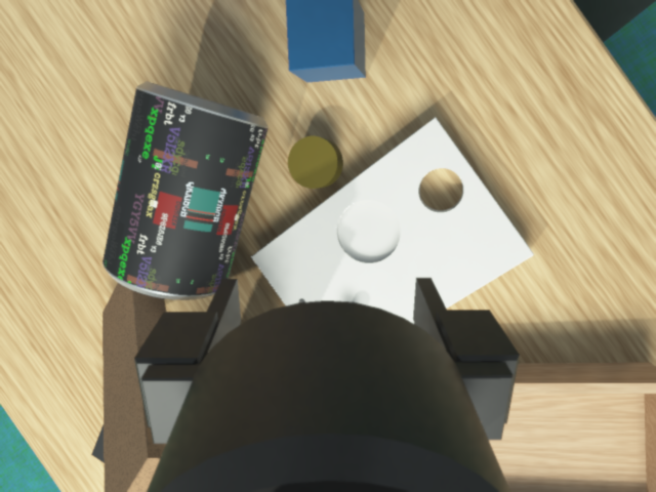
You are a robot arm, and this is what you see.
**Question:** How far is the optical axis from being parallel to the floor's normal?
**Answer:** 17°

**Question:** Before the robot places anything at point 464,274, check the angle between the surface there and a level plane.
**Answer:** 0°

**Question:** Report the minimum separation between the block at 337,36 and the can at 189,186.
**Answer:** 2.9 cm

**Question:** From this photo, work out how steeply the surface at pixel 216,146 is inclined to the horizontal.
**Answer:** 45°

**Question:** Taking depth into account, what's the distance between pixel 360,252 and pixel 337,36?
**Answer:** 12.2 cm

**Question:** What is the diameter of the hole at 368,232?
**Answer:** 3.8 cm

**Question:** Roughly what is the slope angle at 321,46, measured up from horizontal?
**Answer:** 0°

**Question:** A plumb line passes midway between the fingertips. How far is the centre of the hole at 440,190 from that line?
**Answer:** 5.0 cm

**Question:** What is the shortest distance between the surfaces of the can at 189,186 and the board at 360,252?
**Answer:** 1.1 cm

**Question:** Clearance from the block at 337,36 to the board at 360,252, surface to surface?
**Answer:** 4.5 cm

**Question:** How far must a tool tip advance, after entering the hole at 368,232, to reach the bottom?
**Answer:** 0.4 cm

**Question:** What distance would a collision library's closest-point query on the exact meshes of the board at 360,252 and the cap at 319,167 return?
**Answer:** 0.7 cm

